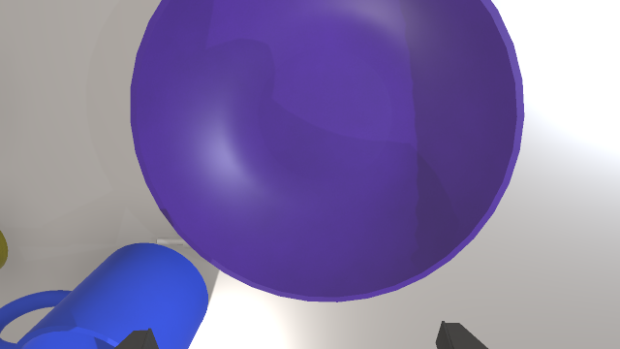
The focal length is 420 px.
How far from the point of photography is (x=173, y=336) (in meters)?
0.224

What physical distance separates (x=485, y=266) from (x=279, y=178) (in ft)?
0.437

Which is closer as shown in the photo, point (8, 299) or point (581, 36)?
point (581, 36)

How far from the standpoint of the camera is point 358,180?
238 mm

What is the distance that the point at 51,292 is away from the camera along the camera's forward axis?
0.259 m

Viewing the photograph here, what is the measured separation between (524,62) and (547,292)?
138 mm

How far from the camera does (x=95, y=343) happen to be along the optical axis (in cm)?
26.2

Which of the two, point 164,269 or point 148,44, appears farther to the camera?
point 164,269

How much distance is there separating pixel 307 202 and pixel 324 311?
79 millimetres

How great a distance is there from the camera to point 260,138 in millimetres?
235

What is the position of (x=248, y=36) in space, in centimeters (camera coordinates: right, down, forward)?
(-3.1, -6.9, 21.2)

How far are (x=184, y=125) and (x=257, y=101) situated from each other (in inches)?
1.58

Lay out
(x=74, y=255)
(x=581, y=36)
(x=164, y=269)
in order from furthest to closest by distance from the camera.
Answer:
(x=74, y=255) → (x=164, y=269) → (x=581, y=36)

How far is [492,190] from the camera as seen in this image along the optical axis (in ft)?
0.637

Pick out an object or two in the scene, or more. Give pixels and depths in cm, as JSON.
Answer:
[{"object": "bowl", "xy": [326, 136], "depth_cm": 23.1}, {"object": "mug", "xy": [118, 303], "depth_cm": 21.1}]

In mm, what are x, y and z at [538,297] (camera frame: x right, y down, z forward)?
(138, 74, 256)

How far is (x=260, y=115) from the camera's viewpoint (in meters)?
0.231

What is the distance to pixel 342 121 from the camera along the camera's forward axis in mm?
228
